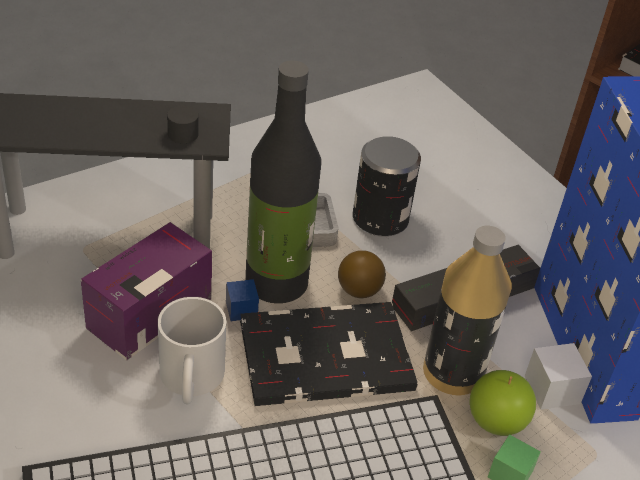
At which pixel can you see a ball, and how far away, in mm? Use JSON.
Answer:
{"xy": [361, 274], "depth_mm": 1157}

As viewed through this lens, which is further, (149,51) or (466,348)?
(149,51)

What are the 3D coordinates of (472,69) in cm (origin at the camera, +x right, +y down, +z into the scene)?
(47.7, -53.4, 313.3)

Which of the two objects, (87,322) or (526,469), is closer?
(526,469)

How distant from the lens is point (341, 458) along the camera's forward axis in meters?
1.005

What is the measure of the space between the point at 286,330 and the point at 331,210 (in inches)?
8.15

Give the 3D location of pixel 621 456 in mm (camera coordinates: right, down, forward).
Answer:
(319, 229, 1058)

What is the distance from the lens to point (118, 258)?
1.096m

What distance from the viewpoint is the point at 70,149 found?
1.086m

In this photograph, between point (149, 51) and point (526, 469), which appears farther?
point (149, 51)

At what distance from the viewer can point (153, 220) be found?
4.149 ft

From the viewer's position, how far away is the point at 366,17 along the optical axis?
331.1cm

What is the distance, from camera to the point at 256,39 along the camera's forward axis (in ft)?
10.347

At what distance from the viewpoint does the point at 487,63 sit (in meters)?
3.166

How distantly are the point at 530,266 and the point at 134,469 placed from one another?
52.9 cm

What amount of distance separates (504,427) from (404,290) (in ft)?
0.684

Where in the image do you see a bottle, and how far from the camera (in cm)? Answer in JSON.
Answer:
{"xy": [283, 195], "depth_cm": 106.4}

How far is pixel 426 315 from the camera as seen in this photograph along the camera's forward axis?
3.790 feet

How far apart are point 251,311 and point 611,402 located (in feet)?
1.337
